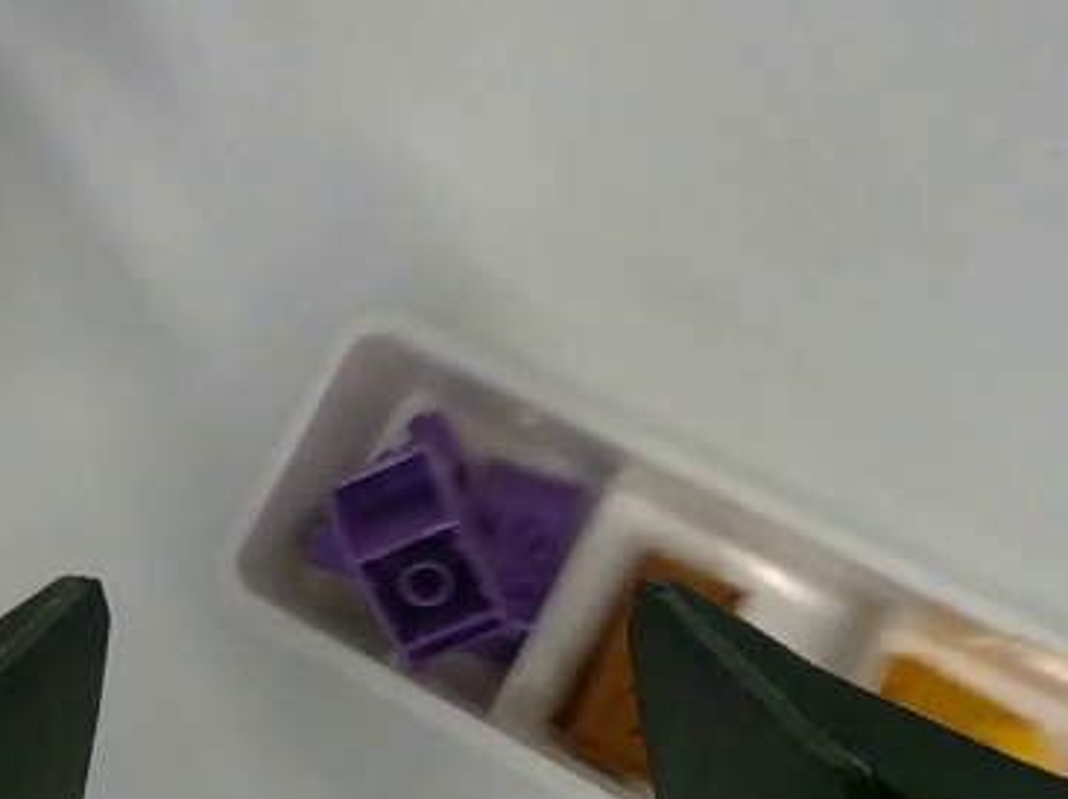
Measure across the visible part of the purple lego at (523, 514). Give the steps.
Actual span ≈ 4.0 cm
Edges: (501, 586), (537, 472)
Span in the image = √((537 - 501)² + (586 - 472)²) = 120 px
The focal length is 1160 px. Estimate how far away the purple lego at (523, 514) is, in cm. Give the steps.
Depth = focal length · actual span / span in the image = 1160 · 4.0 / 120 = 38.7 cm
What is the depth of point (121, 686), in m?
0.40
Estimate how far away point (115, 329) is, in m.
0.43
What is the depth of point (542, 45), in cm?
42.0
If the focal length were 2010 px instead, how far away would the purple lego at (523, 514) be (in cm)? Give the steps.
Depth = focal length · actual span / span in the image = 2010 · 4.0 / 120 = 67.0 cm
